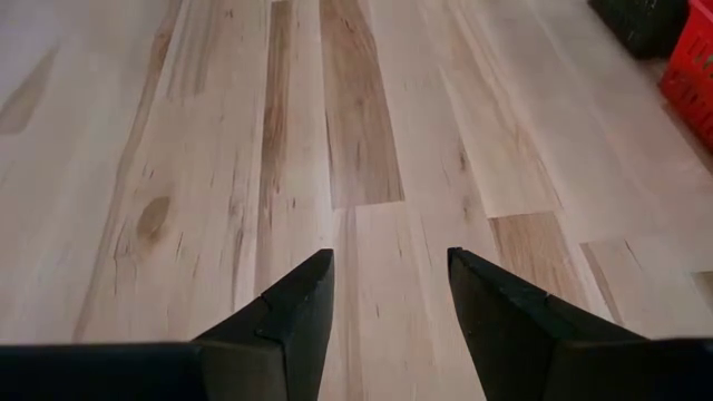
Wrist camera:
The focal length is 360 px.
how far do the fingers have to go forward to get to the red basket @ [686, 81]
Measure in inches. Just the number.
5.4
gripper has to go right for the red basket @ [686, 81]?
yes
